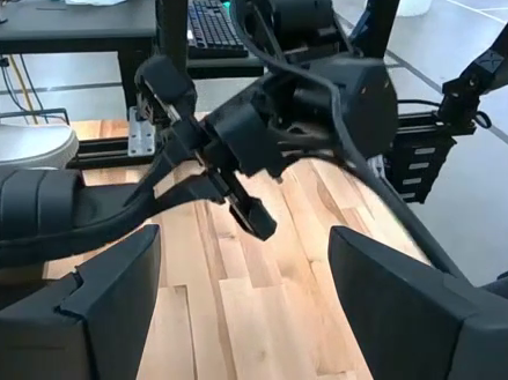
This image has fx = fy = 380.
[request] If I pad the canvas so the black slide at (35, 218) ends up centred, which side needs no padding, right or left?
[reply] Right.
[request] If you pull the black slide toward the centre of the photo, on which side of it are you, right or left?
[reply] Right.
